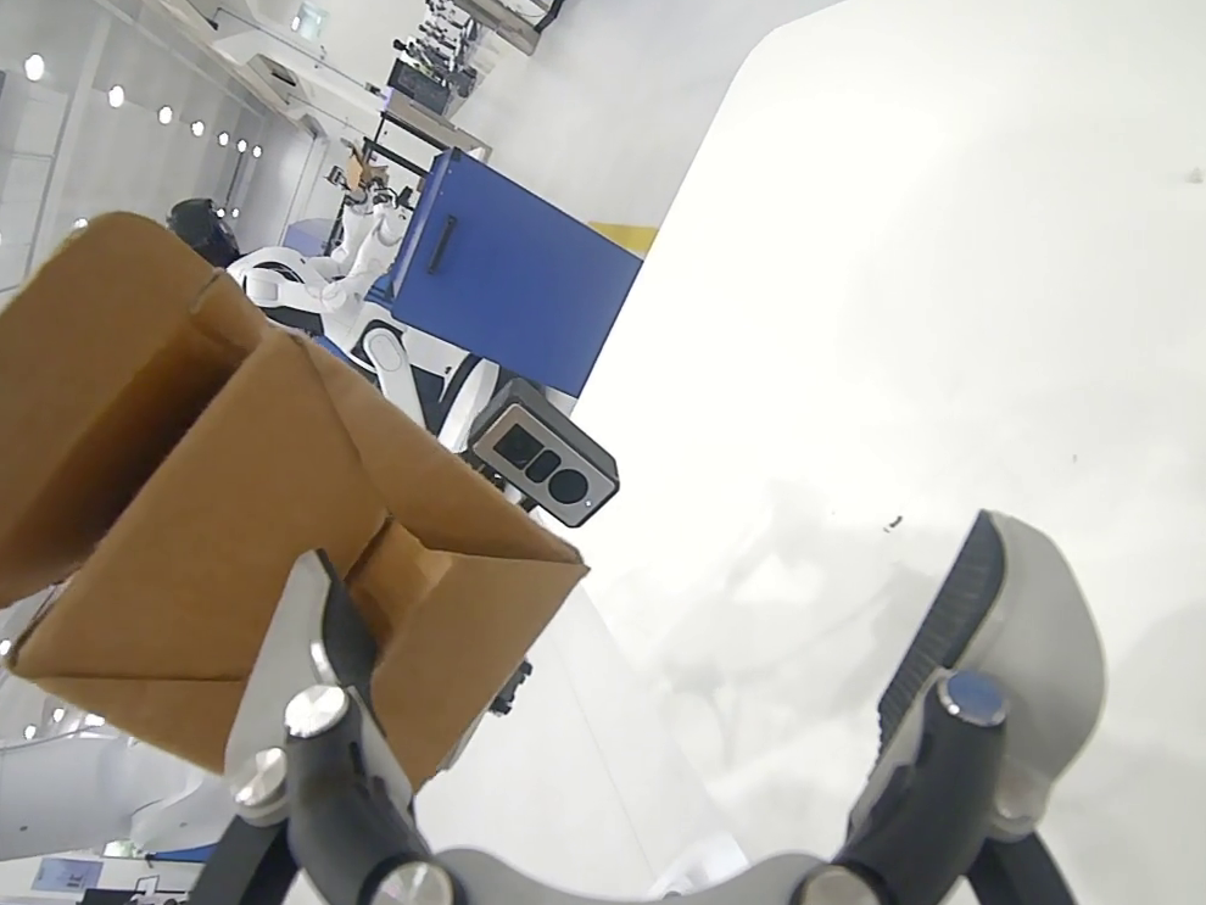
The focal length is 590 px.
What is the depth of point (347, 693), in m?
0.086
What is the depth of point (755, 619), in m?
0.386
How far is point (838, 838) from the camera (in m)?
0.295
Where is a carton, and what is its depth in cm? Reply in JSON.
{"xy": [189, 482], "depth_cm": 10.7}
